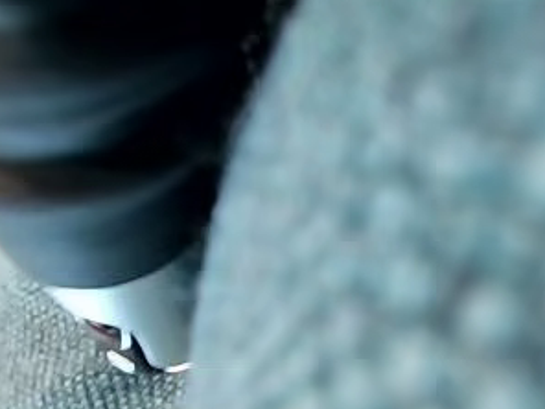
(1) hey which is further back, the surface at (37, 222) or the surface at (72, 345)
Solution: The surface at (72, 345), it's more distant.
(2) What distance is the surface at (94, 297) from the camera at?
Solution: It's about 3.0 in away.
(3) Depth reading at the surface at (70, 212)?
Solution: 2.5 in.
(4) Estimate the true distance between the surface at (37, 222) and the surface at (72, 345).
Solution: Looks like 1.4 in.
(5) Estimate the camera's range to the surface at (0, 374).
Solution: The surface at (0, 374) sits about 3.8 in away.
